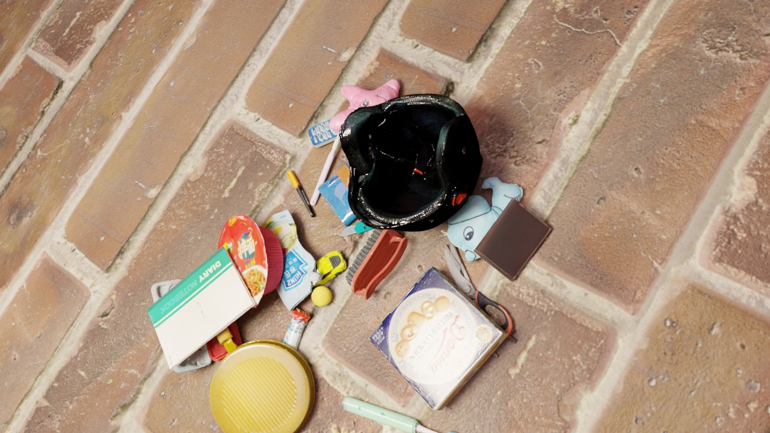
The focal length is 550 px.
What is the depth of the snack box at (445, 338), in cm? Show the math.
Endpoints: (473, 301), (403, 377)
Real size: about 18.5 cm
Apparent size = sqrt((473 - 403)^2 + (377 - 301)^2) = 103 px
Distance from the camera = focal length * real size / apparent size = 550 * 18.5 / 103 = 98.8 cm
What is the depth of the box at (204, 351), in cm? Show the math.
Endpoints: (176, 278), (202, 368)
Real size: about 19.5 cm
Apparent size = sqrt((202 - 176)^2 + (368 - 278)^2) = 94 px
Distance from the camera = focal length * real size / apparent size = 550 * 19.5 / 94 = 114.1 cm
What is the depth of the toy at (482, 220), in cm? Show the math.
Endpoints: (517, 184), (465, 259)
Real size: about 17.1 cm
Apparent size = sqrt((517 - 465)^2 + (259 - 184)^2) = 91 px
Distance from the camera = focal length * real size / apparent size = 550 * 17.1 / 91 = 103.4 cm
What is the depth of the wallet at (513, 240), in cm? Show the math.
Endpoints: (532, 213), (492, 266)
Real size: about 12.0 cm
Apparent size = sqrt((532 - 492)^2 + (266 - 213)^2) = 66 px
Distance from the camera = focal length * real size / apparent size = 550 * 12.0 / 66 = 100.0 cm
